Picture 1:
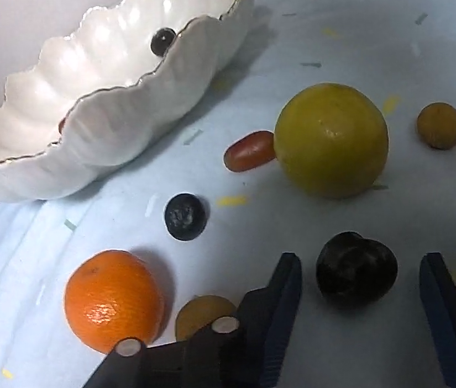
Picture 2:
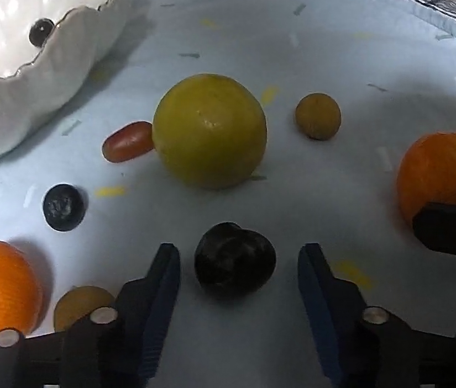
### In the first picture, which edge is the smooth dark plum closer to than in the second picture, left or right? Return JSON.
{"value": "right"}

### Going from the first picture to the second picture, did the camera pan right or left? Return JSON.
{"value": "right"}

